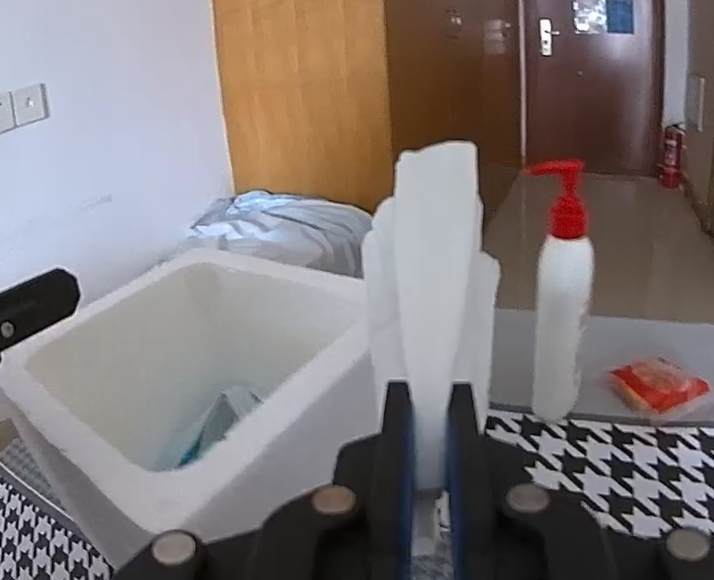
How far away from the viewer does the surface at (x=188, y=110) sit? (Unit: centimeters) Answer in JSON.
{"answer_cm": 147.9}
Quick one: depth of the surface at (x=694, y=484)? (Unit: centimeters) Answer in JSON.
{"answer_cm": 29.5}
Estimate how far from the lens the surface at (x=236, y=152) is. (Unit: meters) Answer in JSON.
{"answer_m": 1.680}
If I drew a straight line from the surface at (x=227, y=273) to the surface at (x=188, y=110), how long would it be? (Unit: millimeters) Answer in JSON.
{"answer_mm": 1343}
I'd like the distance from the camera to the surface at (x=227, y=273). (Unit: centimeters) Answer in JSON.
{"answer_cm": 32.7}
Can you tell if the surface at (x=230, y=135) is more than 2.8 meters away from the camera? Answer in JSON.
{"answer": false}
